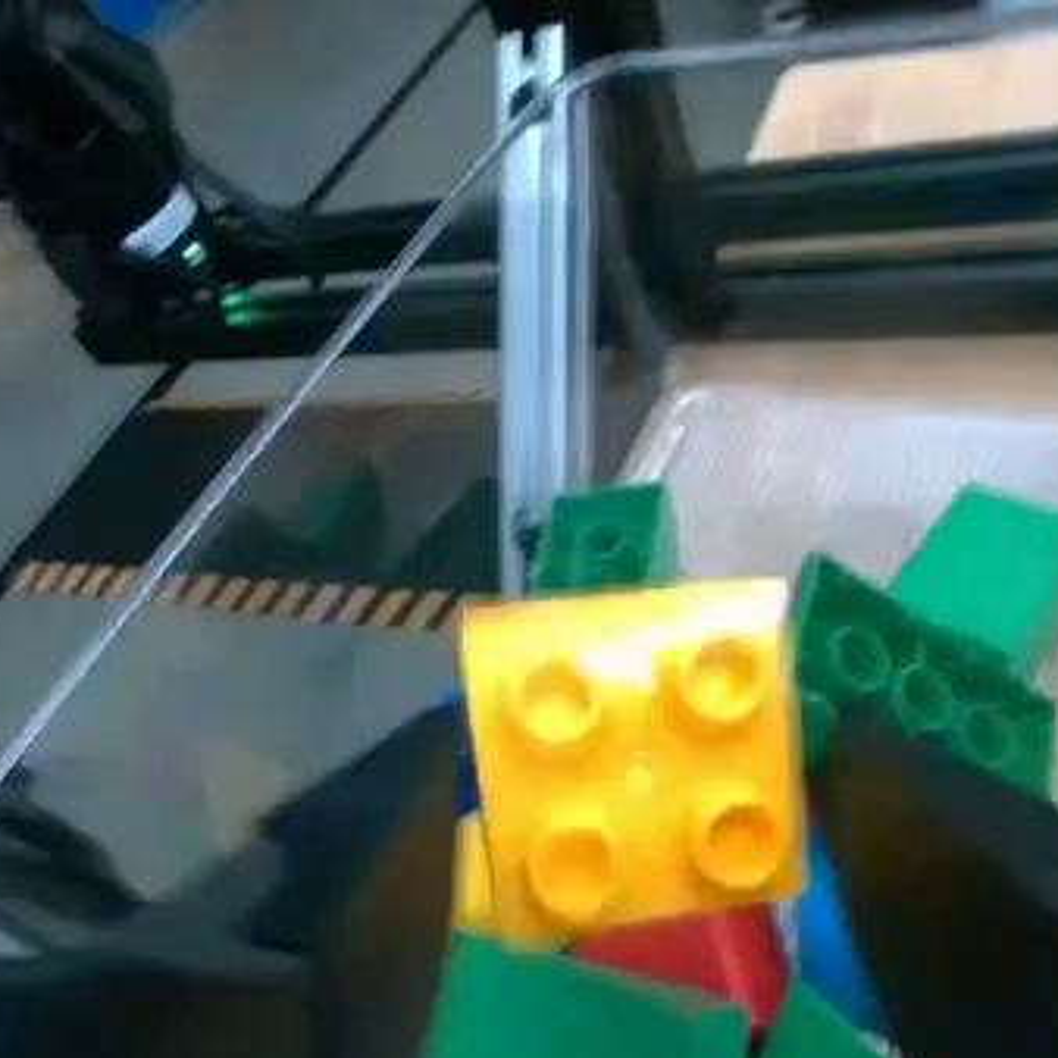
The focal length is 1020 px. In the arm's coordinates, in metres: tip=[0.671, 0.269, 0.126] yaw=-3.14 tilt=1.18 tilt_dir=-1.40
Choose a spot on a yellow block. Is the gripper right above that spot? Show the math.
Yellow block: pixel (630, 762)
Where the gripper would land: (654, 740)
Offset right in the picture ≈ -0.001 m
Offset up in the picture ≈ -0.006 m
Picture right, in the arm's axes = (cos(yaw), sin(yaw)) = (cos(-3.14), sin(-3.14)) = (-1.000, -0.002)
Picture up, in the arm's axes = (-sin(yaw), cos(yaw)) = (0.002, -1.000)
Move = offset right * picture right + offset up * picture up = -0.001 * (-1.000, -0.002) + (-0.006) * (0.002, -1.000) = (0.001, 0.006) m
New position = tip + move = (0.671, 0.269) + (0.001, 0.006) = (0.672, 0.275) m
Distance to move = sqrt(0.001^2 + 0.006^2) = 0.006 m
Lined up (within 0.02 m)? 0.006 < 0.02, so yes
